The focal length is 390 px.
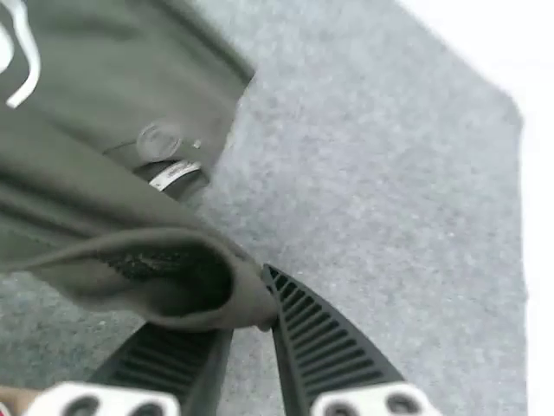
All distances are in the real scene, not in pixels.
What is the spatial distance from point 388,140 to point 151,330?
1.236 feet

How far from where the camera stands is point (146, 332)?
0.096m

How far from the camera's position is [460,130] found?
1.670 feet

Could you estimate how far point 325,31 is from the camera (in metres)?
0.414

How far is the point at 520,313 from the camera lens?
1.590ft

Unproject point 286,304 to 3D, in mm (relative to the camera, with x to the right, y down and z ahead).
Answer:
(0, 28, 114)

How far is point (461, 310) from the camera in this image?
16.81 inches

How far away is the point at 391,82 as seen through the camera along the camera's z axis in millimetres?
455

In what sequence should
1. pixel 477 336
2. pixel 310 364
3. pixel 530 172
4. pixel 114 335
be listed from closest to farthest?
pixel 310 364, pixel 114 335, pixel 477 336, pixel 530 172

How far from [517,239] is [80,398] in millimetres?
567

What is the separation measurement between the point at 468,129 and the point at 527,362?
11.72 inches

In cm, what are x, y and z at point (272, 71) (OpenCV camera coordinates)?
(-1.2, -12.7, 36.3)

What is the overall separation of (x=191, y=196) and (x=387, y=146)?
235mm

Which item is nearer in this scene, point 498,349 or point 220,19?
point 220,19

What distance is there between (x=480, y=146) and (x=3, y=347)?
1.791 ft

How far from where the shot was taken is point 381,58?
45.5 cm

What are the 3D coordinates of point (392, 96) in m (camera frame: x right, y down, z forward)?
(0.123, -0.129, 0.450)

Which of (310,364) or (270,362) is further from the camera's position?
(270,362)

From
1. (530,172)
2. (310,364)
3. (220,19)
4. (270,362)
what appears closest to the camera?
(310,364)

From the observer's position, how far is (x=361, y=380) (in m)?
0.085

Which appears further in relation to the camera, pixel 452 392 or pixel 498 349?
pixel 498 349

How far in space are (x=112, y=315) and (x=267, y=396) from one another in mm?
126

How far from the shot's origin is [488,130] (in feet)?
1.791
